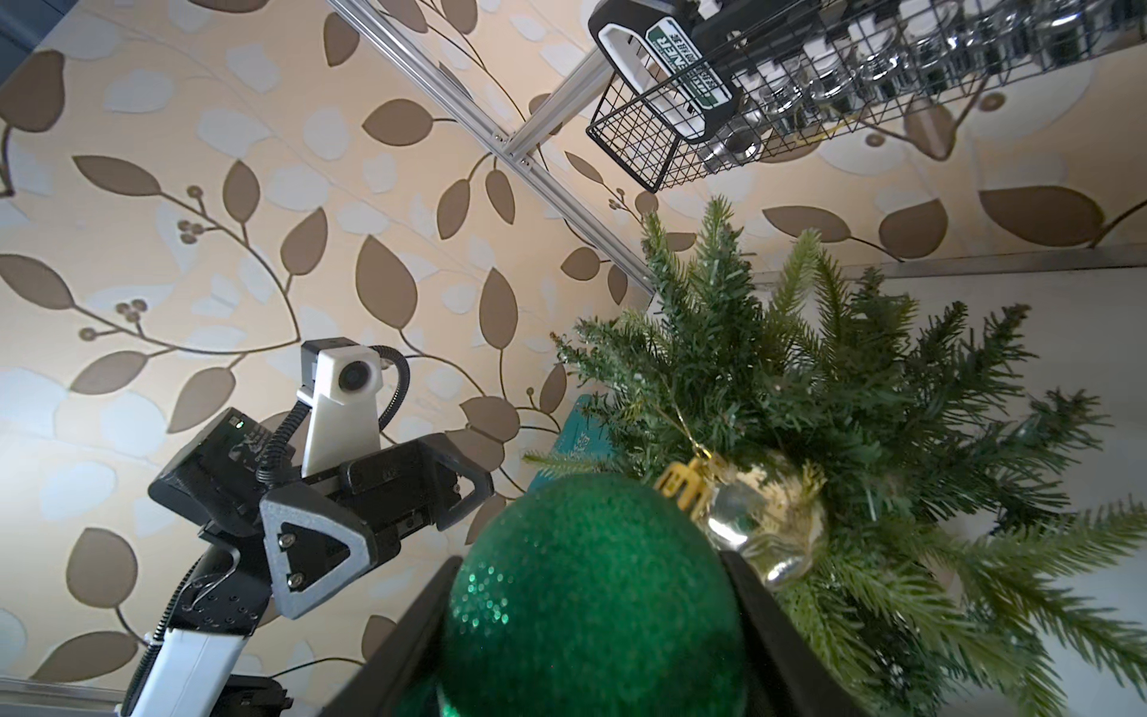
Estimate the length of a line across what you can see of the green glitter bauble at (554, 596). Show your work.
Real size ≈ 5.6 cm
Edges: (450, 596), (734, 596)
Size in pixels = 734 - 450 = 284 px
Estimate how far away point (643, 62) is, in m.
0.303
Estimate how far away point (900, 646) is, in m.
0.191
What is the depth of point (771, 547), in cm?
15.9
